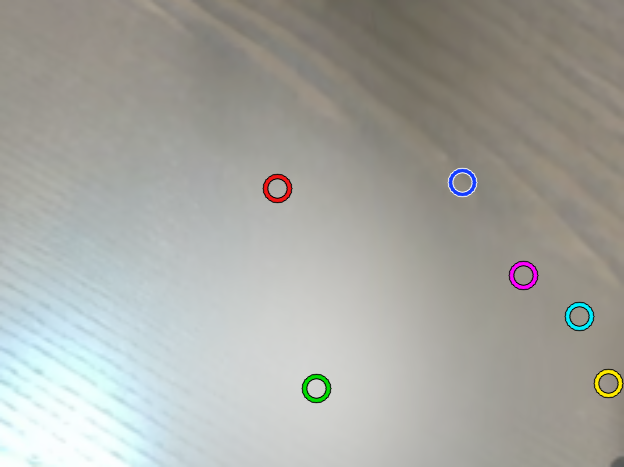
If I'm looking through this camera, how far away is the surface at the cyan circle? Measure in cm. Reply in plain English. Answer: The depth is 33.3 centimeters.
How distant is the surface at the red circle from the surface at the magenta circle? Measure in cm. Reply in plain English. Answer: Best guess: 11.2 centimeters.
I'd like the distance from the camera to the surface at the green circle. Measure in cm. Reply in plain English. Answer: It's about 31.6 centimeters away.
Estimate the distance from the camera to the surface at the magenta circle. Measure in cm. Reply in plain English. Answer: Estimated at 32.7 centimeters.
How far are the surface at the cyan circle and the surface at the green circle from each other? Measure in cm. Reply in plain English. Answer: 11.9 centimeters or so.
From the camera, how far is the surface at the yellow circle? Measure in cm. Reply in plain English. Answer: The surface at the yellow circle sits about 33.8 centimeters away.
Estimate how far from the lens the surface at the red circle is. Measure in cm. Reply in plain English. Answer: Depth: 30.6 centimeters.
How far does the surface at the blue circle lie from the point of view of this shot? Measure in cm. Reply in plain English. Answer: 31.9 centimeters or so.
